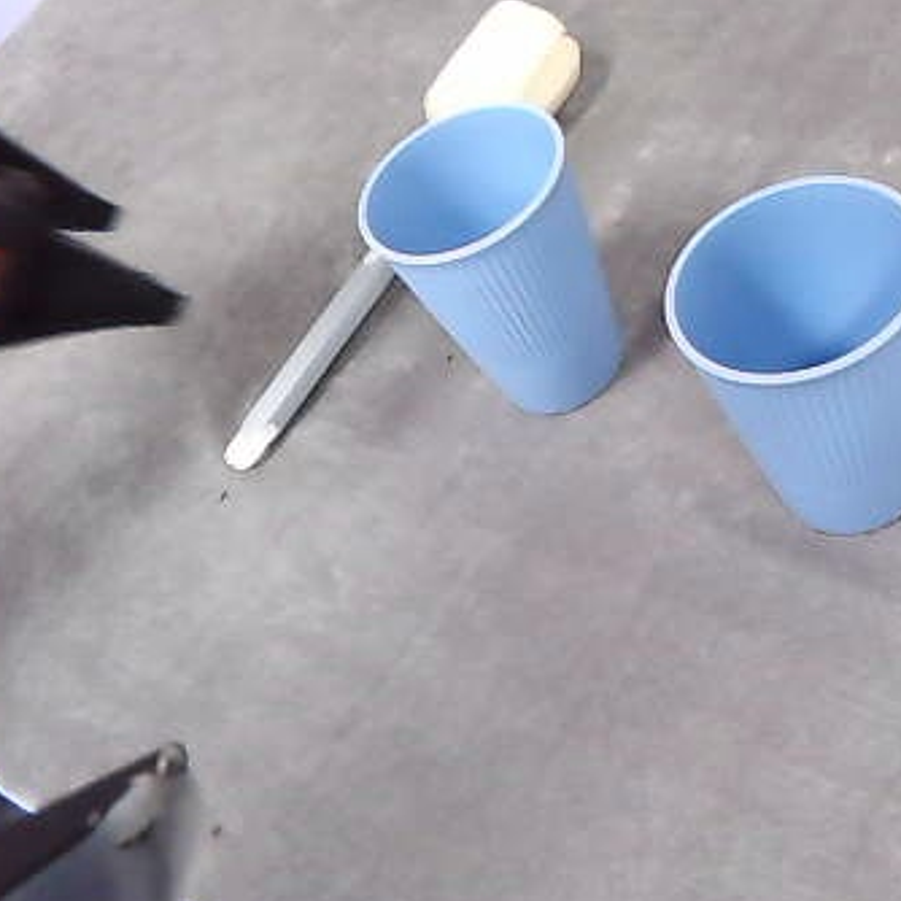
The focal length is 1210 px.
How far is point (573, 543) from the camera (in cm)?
47.9
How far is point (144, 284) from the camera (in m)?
0.483
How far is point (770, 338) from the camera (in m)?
0.427
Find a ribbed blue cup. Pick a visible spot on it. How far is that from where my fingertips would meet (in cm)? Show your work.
Where the fingertips would meet: pixel (629, 780), depth ≈ 13.4 cm
Ribbed blue cup: pixel (476, 211), depth ≈ 49.0 cm
Forward = object depth - fingertip depth = 49.0 - 13.4 = 35.6 cm
Right of the fingertips ≈ -6.2 cm
Down from the fingertips ≈ -16.1 cm
Straight-line distance = sqrt(forward^2 + right^2 + down^2) = sqrt(35.6^2 + (-6.2)^2 + (-16.1)^2) = 39.6 cm
